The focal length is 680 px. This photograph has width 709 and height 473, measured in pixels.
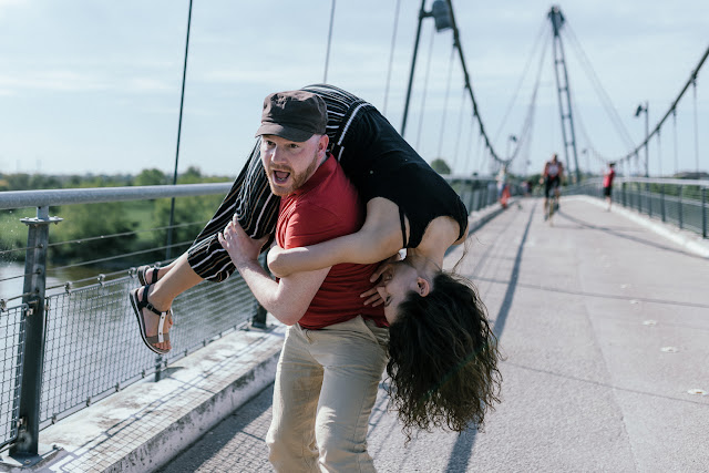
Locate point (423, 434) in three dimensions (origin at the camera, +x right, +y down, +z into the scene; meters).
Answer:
(0.33, 0.95, 3.24)

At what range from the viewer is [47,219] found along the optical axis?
7.91ft

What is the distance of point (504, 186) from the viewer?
2477 centimetres

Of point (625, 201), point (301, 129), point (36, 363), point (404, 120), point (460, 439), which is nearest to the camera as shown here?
point (301, 129)

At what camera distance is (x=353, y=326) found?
2.14 meters

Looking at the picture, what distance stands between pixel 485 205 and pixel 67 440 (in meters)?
20.0

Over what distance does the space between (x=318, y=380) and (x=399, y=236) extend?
0.61 meters

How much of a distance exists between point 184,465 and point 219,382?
639 millimetres

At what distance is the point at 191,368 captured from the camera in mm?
3631

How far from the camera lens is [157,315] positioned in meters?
2.65

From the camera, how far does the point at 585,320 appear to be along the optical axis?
5613 millimetres

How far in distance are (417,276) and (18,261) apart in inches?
59.0

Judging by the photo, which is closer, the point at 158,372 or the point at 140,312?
the point at 140,312

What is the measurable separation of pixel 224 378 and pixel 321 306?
1547mm

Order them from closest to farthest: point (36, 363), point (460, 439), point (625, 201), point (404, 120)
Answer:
point (36, 363) < point (460, 439) < point (404, 120) < point (625, 201)

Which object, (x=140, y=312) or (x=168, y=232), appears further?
(x=168, y=232)

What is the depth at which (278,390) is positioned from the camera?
2.22 metres

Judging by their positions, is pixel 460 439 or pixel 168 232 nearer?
pixel 460 439

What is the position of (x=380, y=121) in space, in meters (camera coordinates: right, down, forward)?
(0.09, -0.40, 2.38)

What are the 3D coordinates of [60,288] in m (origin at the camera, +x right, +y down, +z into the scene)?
(-1.16, 0.21, 2.68)

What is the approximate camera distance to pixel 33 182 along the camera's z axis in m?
45.4

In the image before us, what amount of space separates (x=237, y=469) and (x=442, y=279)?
1388 mm

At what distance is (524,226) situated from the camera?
15695mm
